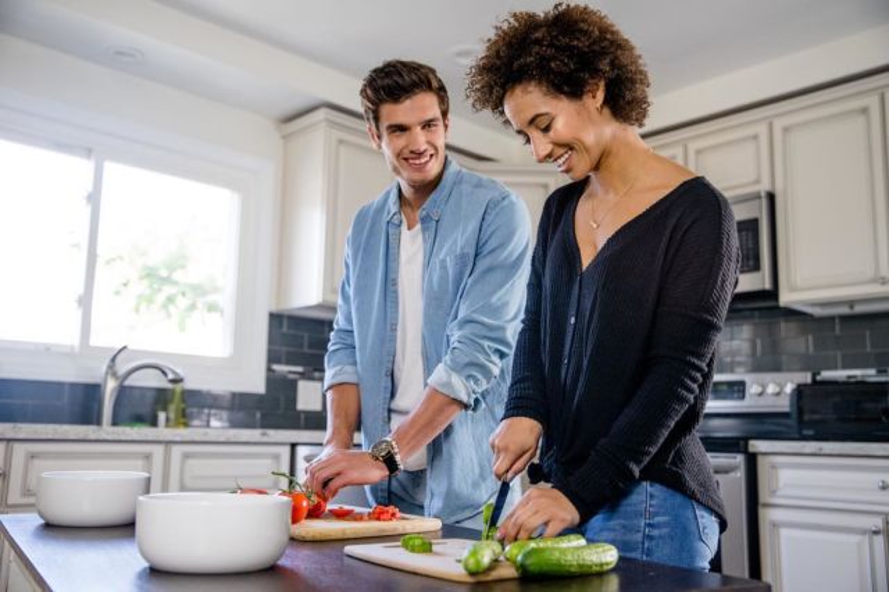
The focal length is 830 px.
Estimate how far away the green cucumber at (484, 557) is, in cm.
72.9
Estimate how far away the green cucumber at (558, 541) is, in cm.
75.2
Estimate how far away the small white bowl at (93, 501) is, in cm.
110.4
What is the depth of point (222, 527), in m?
0.769
